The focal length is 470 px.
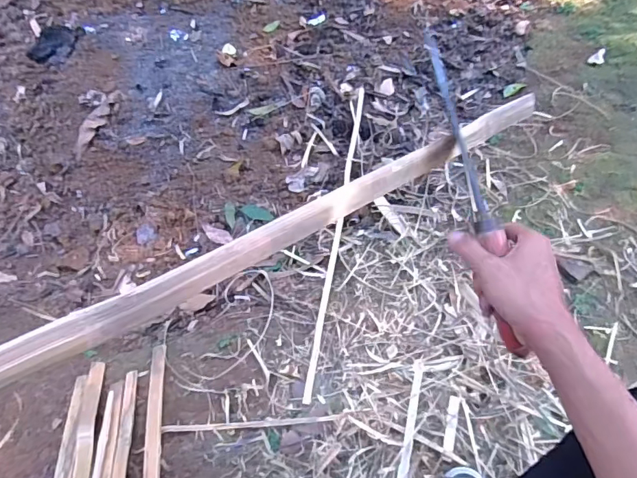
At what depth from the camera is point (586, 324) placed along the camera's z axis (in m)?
0.892

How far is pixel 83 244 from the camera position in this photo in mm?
1178

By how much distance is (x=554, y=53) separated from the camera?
56.87 inches

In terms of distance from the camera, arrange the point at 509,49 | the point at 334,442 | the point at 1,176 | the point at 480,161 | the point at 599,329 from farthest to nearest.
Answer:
the point at 509,49 → the point at 1,176 → the point at 480,161 → the point at 599,329 → the point at 334,442

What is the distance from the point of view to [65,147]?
1.292 meters

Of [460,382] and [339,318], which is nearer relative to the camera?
[460,382]

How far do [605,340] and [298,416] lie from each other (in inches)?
23.58

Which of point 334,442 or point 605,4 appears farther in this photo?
point 605,4

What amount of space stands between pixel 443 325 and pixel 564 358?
541 mm

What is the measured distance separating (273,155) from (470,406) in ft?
2.456

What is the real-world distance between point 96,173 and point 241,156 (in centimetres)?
38.7

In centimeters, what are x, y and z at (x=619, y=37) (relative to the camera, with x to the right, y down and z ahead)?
(94.0, -62.8, 143.1)

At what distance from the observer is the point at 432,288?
3.131ft

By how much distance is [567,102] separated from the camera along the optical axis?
1248 millimetres

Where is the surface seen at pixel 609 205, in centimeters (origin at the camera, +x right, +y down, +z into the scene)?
(65.8, -7.6, 103.4)

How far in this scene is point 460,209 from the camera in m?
1.065

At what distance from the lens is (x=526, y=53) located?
145.6cm

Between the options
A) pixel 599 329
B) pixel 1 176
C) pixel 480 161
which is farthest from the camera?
pixel 1 176

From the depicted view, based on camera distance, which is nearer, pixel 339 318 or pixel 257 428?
pixel 257 428

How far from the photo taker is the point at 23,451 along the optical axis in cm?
84.0

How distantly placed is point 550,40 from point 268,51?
2.984 ft

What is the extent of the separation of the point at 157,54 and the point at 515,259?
131.5 cm

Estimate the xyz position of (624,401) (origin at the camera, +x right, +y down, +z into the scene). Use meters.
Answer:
(0.228, 0.121, 0.339)
